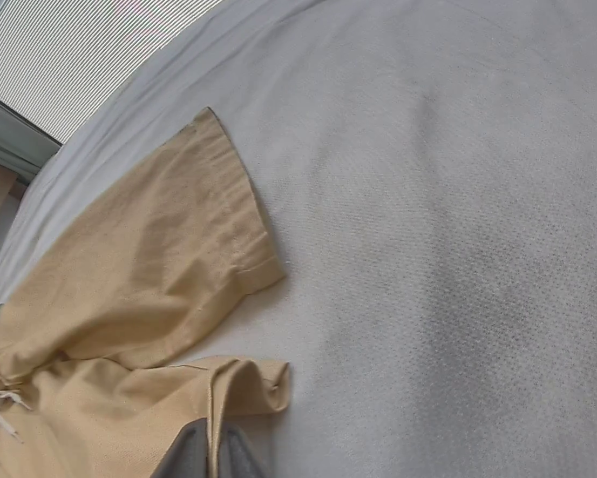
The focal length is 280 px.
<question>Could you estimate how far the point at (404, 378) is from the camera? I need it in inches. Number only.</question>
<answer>4.1</answer>
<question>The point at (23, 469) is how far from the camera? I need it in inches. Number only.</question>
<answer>5.3</answer>
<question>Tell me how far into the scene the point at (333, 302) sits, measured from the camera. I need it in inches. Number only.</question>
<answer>5.2</answer>
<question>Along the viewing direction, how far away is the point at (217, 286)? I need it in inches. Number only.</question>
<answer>5.6</answer>
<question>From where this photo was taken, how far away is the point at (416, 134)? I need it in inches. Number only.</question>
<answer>6.4</answer>
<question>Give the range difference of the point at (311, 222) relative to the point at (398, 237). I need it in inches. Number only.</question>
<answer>1.0</answer>
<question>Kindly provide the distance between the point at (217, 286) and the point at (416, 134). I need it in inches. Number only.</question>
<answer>5.6</answer>
